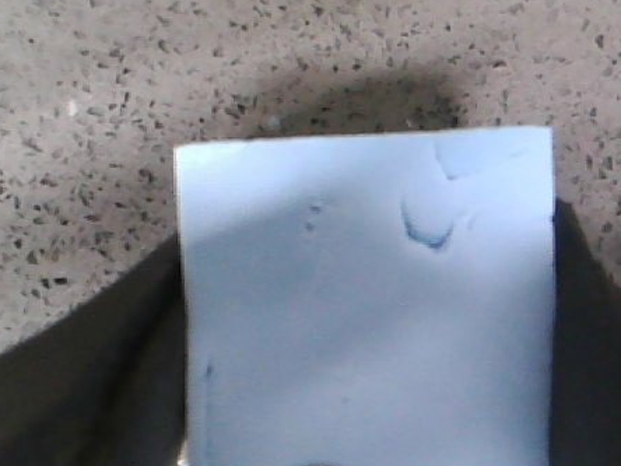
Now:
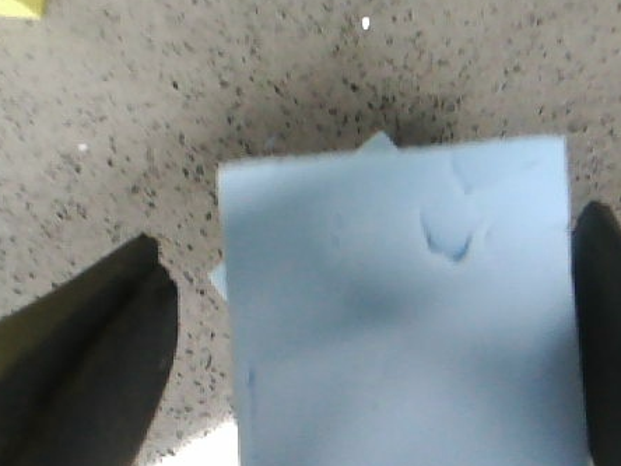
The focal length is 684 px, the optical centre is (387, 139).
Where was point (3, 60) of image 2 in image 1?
out of view
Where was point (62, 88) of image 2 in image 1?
[456, 9]
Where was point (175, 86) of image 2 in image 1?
[602, 41]
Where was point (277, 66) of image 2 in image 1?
out of view
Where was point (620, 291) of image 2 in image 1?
on the gripper
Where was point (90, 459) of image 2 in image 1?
on the gripper
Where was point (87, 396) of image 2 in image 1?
on the gripper
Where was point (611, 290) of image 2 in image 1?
on the gripper
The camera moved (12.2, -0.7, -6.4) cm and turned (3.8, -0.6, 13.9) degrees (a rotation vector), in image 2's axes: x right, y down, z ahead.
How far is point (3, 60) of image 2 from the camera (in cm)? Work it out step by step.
Match in image 1: out of view, so can't triangulate
Estimated depth ~ 23.3 cm
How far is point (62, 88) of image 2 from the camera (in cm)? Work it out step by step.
Match in image 1: (456, 9)
Lens distortion: small
Corrected for the turn = (456, 9) rotated by (-3.8, 0.6, -13.9) degrees = (435, 42)
Disparity in x = 435 - 62 = 373 px
Pixels from centre = 435 - 387 = 48 px
Depth = (focal length * move right - pixels from centre * move ahead) / disparity = (684 * 12.2 - 48 * (-6.4)) / 373 = (8344.8 - (-307.2)) / 373 = 8652 / 373 = 23.2 cm
